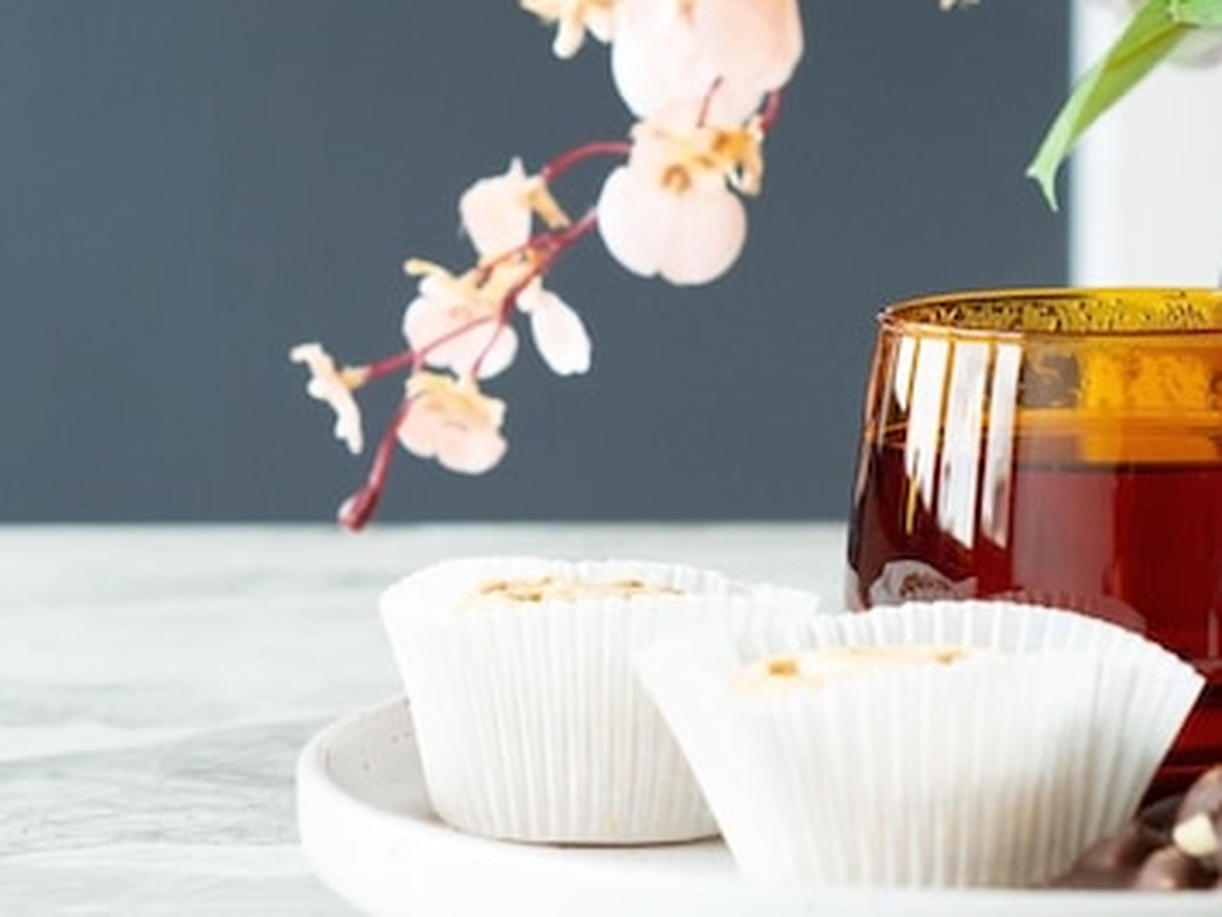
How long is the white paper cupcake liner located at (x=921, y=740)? That's around 73 mm.
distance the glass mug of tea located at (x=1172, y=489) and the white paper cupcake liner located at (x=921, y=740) Close to 87 mm.
